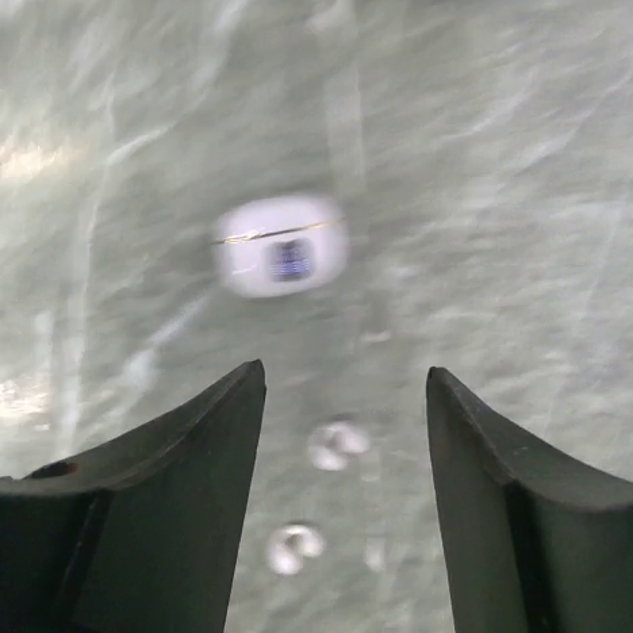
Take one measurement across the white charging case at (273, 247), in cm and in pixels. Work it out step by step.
Actual size ≈ 6.7 cm
Opposite edges: (215, 257), (347, 235)
Size in pixels = √((347 − 215)² + (257 − 235)²) = 134 px
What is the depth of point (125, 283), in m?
0.231
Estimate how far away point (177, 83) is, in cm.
22.4
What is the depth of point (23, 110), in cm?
20.3
